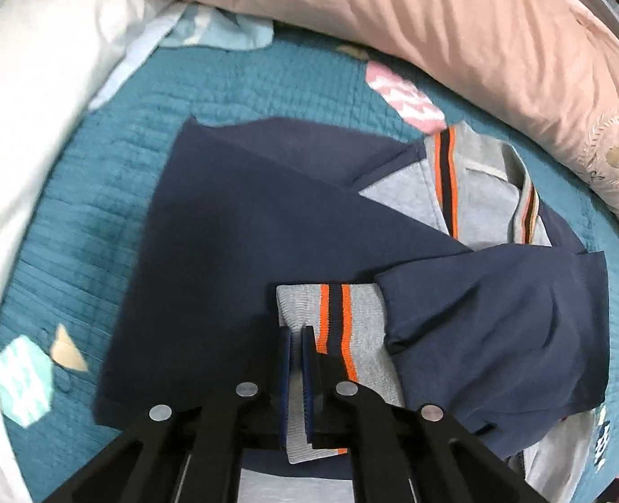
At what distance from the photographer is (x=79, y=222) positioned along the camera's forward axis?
0.14 meters

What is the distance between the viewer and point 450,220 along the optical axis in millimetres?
175

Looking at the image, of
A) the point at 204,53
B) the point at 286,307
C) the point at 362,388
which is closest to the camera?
the point at 362,388

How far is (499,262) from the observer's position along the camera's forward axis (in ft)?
0.53

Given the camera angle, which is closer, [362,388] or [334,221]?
[362,388]

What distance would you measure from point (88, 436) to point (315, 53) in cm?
36.9

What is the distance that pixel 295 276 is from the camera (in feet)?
0.47

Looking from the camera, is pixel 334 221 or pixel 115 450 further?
pixel 334 221

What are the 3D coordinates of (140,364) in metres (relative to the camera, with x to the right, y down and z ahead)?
(-0.090, 0.060, 0.118)

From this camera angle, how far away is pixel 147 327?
125mm

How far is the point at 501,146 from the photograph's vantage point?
8.25 inches

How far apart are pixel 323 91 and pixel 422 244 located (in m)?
0.15

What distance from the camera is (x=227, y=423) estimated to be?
59mm

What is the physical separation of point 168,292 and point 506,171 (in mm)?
288

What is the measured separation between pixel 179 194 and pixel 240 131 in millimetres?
65

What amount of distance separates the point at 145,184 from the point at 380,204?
155 mm

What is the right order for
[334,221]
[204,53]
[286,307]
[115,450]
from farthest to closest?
[204,53]
[334,221]
[286,307]
[115,450]

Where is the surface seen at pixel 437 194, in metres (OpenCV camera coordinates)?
(0.090, -0.041, 0.176)

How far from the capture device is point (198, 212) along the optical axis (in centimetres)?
14.5

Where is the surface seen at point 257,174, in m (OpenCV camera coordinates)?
(-0.030, -0.046, 0.158)

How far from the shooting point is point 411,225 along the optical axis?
163mm

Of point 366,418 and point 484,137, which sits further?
point 484,137

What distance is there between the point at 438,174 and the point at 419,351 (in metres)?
0.12
